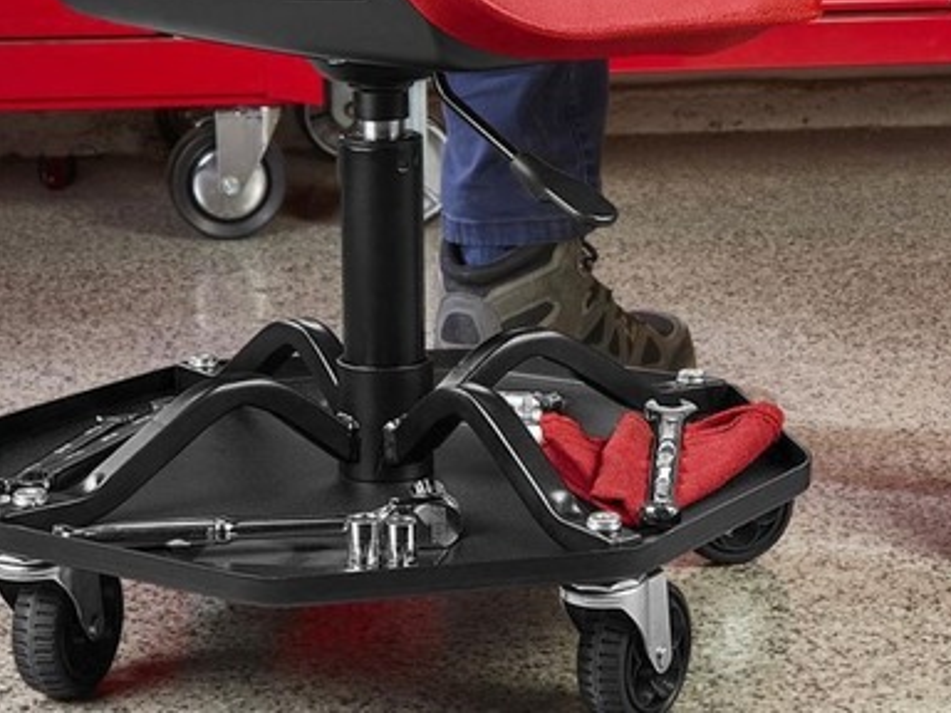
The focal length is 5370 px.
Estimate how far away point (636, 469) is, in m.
3.553
